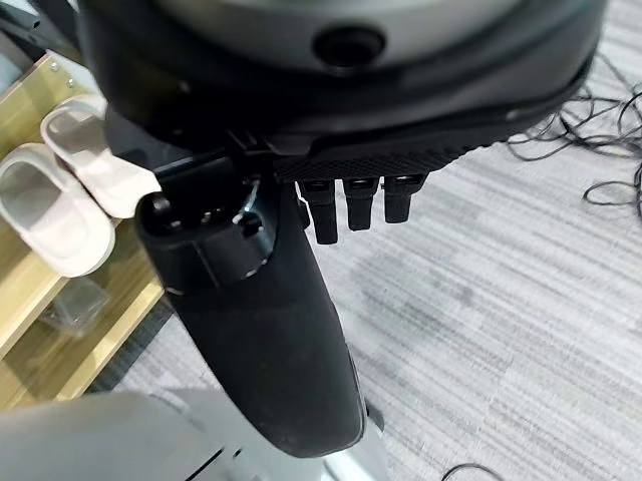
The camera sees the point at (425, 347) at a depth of 56.3 centimetres.
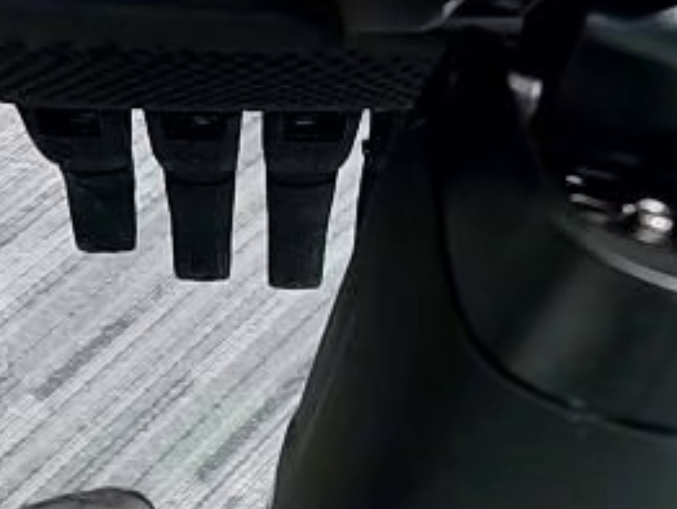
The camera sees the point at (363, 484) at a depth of 6.5 centimetres.
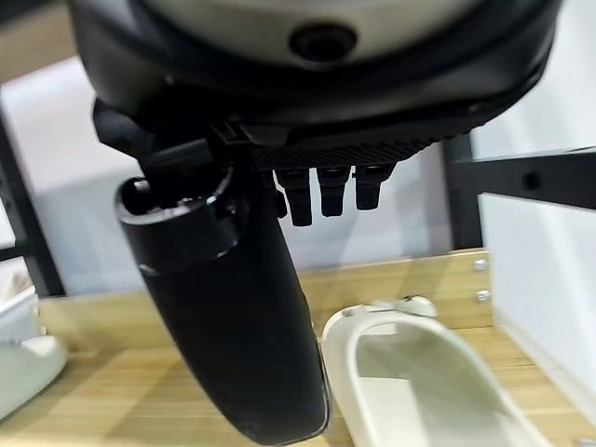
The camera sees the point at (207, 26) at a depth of 3.9 centimetres.
